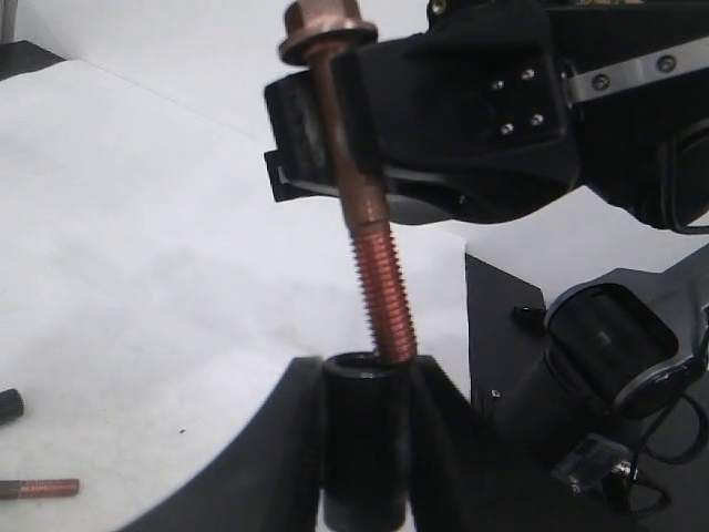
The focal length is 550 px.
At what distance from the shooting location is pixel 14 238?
1.379 feet

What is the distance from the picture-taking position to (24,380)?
337 mm

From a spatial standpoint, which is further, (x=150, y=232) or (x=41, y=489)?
(x=150, y=232)

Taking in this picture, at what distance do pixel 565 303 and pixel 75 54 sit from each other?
0.62 metres

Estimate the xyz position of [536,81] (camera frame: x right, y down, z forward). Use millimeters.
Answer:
(48, -43, 146)

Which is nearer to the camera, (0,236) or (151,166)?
(0,236)

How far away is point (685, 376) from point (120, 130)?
56.9 centimetres

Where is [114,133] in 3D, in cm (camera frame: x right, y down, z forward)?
(-25.8, -11.7, 59.0)

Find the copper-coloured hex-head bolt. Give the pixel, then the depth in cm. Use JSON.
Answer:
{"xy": [373, 259], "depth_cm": 11.6}

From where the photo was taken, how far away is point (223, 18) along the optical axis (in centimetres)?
60.7

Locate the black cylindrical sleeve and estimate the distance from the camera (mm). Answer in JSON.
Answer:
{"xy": [365, 417], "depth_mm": 102}

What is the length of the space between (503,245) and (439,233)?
0.09 metres

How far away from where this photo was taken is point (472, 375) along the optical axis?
531 mm

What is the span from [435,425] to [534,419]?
38.5 centimetres

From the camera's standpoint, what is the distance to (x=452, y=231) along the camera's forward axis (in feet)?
2.43

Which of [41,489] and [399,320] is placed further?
[41,489]

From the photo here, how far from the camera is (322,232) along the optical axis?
61.0 cm

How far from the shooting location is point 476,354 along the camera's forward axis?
563 mm

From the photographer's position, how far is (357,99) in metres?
0.13
